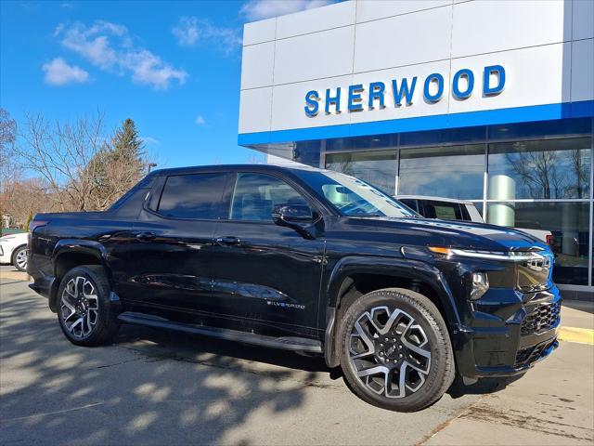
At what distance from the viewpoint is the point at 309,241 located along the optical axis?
4.05 meters

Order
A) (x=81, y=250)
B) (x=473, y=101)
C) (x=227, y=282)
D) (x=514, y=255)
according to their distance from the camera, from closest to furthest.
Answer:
(x=514, y=255) < (x=227, y=282) < (x=81, y=250) < (x=473, y=101)

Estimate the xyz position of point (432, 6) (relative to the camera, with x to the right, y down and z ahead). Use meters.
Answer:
(3.06, -4.85, 11.62)

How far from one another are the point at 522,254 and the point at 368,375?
139 centimetres

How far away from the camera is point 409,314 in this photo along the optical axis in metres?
3.61

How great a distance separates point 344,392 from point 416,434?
91 cm

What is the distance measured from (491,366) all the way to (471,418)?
490 mm

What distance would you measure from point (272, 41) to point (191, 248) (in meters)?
10.5

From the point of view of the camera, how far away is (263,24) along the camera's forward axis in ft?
46.0

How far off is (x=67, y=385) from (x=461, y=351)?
308cm

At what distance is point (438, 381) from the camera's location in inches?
136

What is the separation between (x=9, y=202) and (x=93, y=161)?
34719 millimetres

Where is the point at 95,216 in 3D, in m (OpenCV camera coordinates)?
(-2.14, -0.07, 5.49)

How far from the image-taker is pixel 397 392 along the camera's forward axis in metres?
3.65

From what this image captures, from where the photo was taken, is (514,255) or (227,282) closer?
(514,255)

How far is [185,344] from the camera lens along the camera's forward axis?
18.5 ft

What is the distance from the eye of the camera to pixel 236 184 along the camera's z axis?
4750mm

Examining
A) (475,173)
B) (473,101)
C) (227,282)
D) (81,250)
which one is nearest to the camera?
(227,282)

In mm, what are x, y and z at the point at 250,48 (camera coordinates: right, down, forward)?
(-1290, -4790, 14227)

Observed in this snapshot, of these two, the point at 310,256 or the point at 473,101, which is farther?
the point at 473,101

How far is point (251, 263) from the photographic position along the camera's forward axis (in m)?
4.26

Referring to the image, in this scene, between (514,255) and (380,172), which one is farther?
(380,172)

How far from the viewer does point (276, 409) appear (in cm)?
373
